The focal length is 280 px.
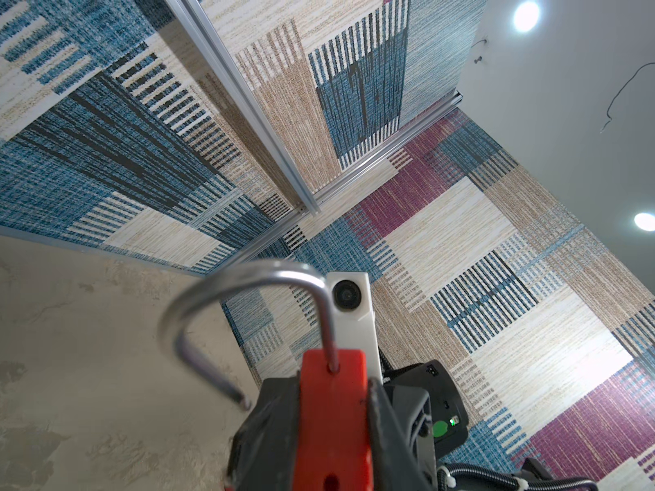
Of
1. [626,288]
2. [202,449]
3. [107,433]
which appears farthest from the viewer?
[626,288]

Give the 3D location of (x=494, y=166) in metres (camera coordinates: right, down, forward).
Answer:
(0.490, -0.218, 0.780)

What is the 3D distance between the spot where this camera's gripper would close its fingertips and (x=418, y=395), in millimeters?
91

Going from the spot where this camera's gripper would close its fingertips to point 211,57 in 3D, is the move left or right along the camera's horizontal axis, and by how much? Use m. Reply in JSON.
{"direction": "left", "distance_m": 0.149}

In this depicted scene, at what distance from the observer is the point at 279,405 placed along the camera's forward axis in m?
0.077

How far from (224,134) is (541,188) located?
0.820 meters

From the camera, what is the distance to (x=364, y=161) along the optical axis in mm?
848

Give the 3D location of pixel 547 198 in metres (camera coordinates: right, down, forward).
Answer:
(0.603, -0.121, 0.727)

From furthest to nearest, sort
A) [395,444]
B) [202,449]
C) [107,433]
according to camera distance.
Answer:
[202,449]
[107,433]
[395,444]

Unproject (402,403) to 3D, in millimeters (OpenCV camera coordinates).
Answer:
(41, 81, 151)

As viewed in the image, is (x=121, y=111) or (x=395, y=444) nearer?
(x=395, y=444)

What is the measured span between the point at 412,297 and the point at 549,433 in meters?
0.410

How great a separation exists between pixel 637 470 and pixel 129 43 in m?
1.169

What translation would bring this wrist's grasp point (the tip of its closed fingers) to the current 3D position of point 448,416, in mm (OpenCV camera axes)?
(103, 91, 144)

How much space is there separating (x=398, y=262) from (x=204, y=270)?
0.577m

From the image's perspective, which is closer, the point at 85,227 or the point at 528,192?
the point at 85,227

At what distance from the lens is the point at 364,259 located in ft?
2.659

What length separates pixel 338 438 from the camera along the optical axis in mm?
70

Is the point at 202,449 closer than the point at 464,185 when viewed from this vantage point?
Yes

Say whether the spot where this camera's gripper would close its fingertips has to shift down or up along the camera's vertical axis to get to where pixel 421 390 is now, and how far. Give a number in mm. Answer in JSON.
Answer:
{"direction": "down", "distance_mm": 35}

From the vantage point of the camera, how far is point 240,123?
52.0 cm

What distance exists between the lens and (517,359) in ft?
2.197

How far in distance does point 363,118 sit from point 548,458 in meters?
0.864

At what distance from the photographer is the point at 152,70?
14.88 inches

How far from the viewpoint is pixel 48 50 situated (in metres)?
0.311

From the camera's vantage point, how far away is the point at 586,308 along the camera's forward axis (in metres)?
0.657
